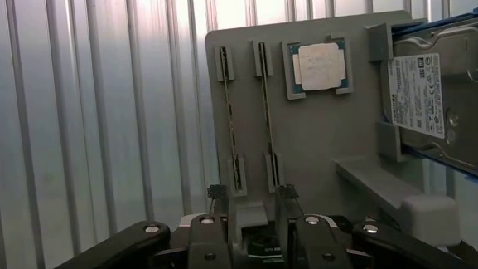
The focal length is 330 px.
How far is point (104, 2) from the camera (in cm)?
32.6
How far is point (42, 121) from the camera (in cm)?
33.1
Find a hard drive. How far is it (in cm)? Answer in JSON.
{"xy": [459, 139], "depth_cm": 21.8}
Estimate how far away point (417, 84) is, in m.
0.26
